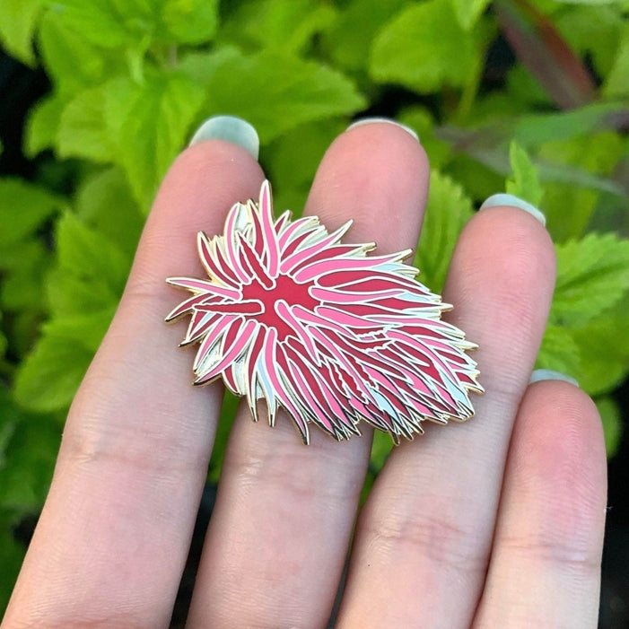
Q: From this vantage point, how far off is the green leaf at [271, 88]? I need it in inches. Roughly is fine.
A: 6 in.
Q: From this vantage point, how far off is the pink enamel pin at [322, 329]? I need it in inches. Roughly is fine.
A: 6 in.
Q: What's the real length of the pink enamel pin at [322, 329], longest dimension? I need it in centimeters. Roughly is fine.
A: 4 cm.
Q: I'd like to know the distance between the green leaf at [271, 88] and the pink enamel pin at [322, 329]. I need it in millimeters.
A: 39 mm.
